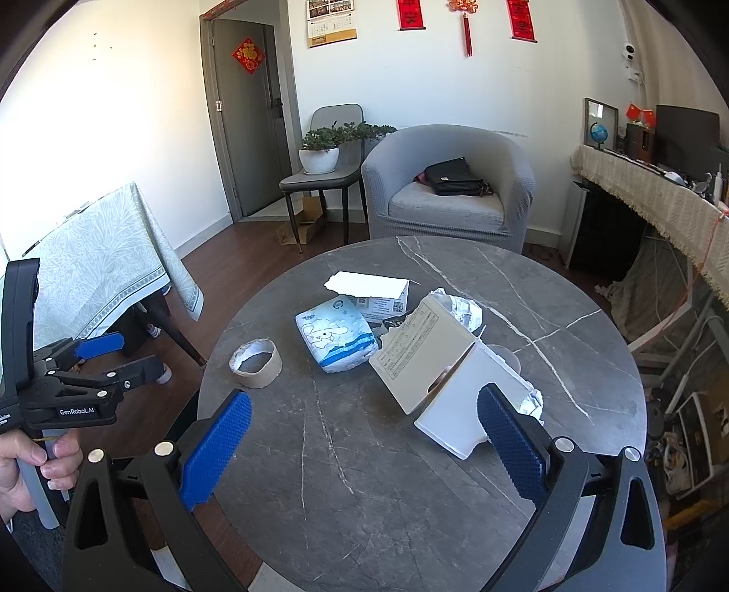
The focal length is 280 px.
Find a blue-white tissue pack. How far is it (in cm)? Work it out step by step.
Position in the image: (337, 336)
Opposite edges: (309, 349), (366, 321)
Apparent span = √((366 − 309)² + (349 − 321)²) = 64 px
Physical span ≈ 5.7 cm
Distance from the camera = focal length × physical span ÷ apparent span = 280 × 5.7 ÷ 64 = 24.9 cm
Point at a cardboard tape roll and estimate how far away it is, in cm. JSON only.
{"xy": [259, 379], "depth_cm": 23.2}
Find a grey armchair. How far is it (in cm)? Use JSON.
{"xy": [401, 206], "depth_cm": 109.0}
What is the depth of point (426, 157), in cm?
130.5
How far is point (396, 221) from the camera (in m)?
1.130
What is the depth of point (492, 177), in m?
1.100
